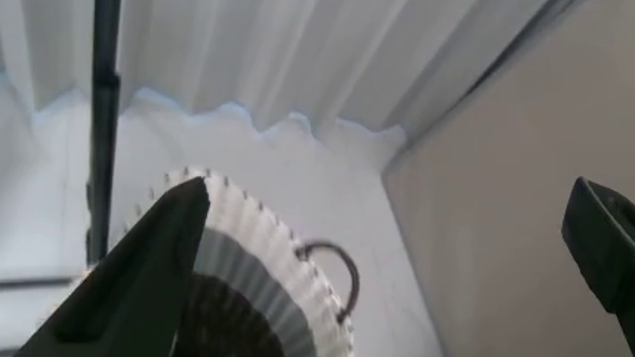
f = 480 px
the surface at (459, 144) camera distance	1.3 meters
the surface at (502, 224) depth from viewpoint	1.2 meters
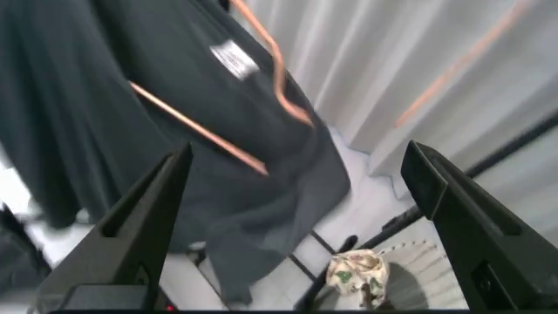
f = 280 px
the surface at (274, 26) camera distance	1.4 meters
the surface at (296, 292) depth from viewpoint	1.1 meters
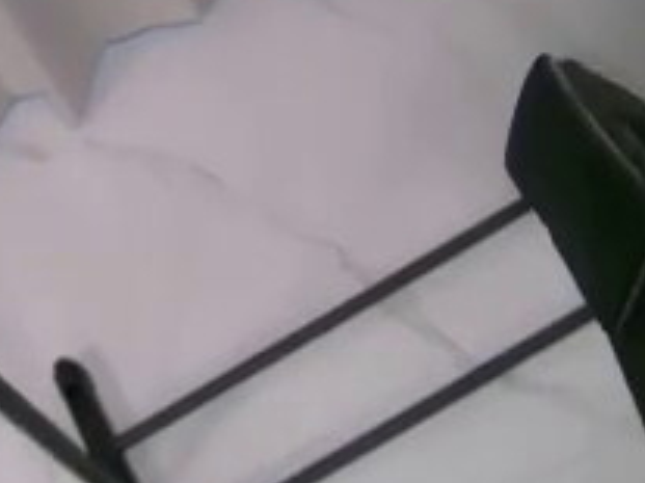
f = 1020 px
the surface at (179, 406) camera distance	1.2 meters
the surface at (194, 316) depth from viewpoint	1.3 meters
